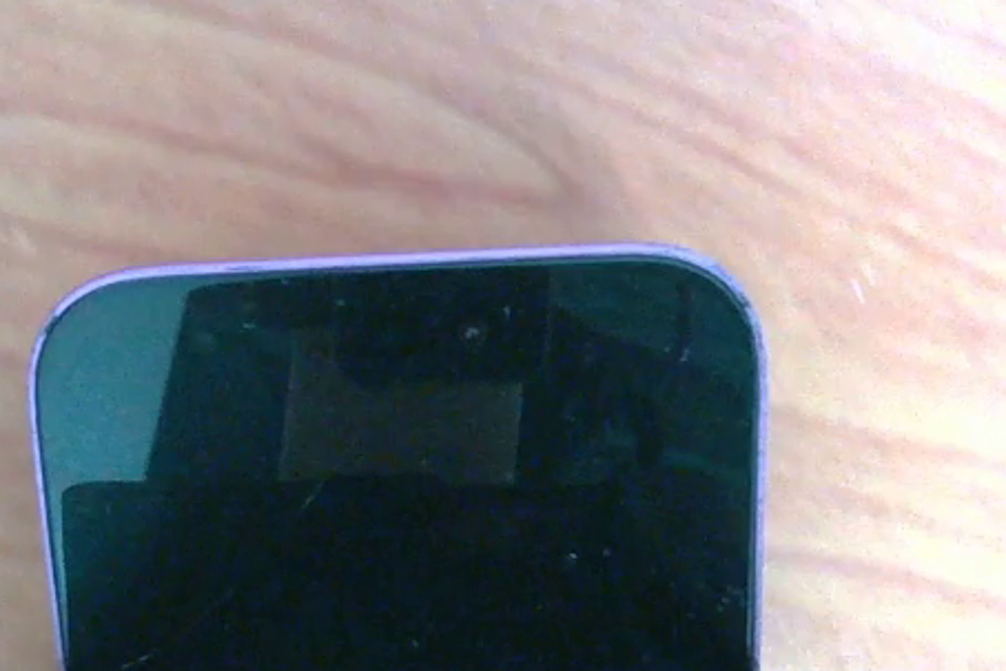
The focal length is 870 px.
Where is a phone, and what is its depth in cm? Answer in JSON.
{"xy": [399, 525], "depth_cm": 8.7}
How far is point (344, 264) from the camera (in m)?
0.083
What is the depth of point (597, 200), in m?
0.101
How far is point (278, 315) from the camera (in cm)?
8.4
